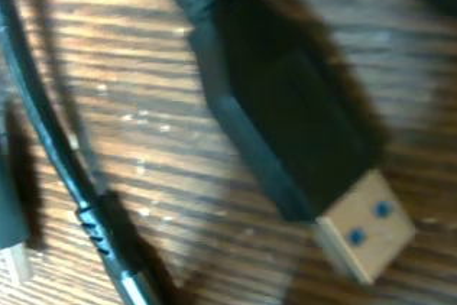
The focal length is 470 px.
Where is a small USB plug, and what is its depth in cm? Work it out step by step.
Position in the image: (363, 229)
Opposite edges: (332, 262), (396, 201)
Size in the image = √((396 - 332)² + (262 - 201)²) = 88 px
Physical size ≈ 1.4 cm
Distance from the camera = focal length · physical size / size in the image = 470 · 1.4 / 88 = 7.5 cm
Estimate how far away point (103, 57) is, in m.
0.083
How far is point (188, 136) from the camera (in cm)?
8.3
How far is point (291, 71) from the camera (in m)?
0.064
